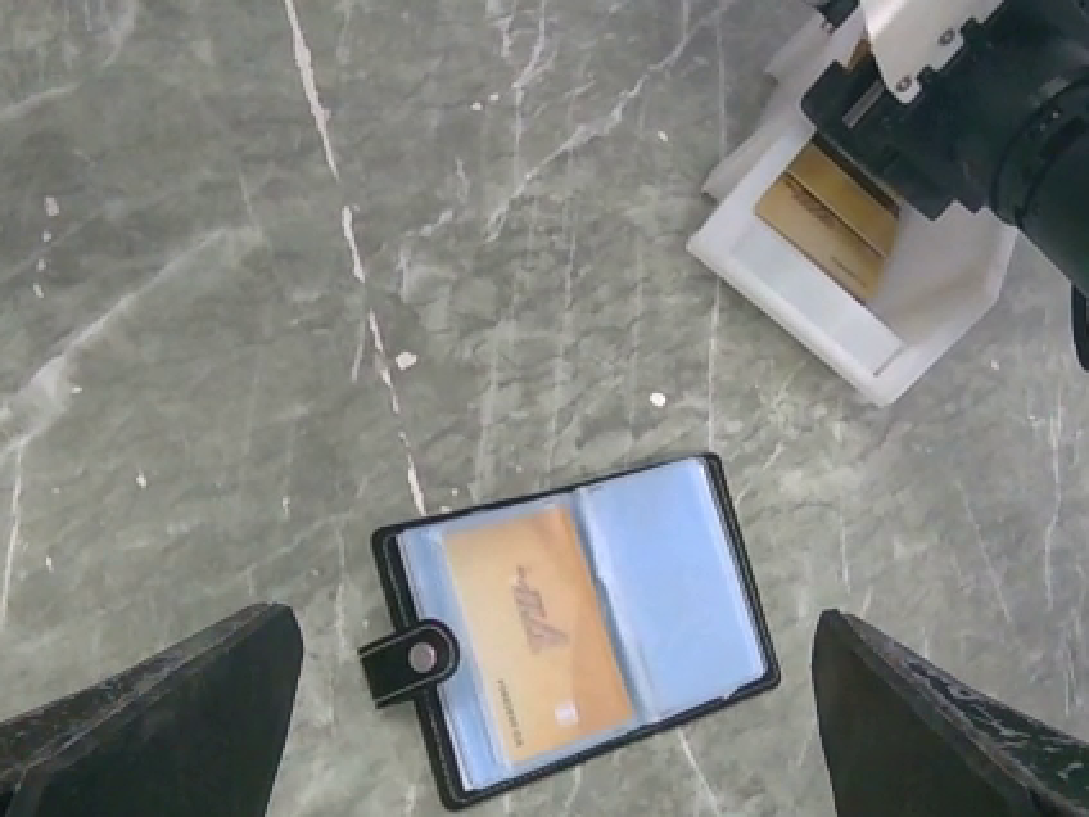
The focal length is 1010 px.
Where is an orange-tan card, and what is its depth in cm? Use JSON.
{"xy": [540, 646], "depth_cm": 37.4}
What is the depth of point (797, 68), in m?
0.510
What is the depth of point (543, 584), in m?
0.381
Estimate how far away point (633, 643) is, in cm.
39.3
